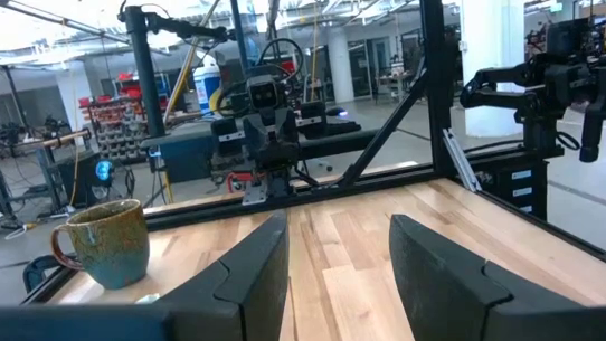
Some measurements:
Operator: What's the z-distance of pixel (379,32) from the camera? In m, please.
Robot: about 4.478 metres
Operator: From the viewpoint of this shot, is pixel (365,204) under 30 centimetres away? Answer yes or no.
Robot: no
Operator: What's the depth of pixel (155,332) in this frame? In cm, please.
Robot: about 3.6 centimetres
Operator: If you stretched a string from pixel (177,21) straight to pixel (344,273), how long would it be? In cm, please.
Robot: about 101.0 centimetres
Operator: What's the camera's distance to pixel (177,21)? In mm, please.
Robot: about 1146 millimetres
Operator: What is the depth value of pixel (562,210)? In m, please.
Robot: about 2.401 metres
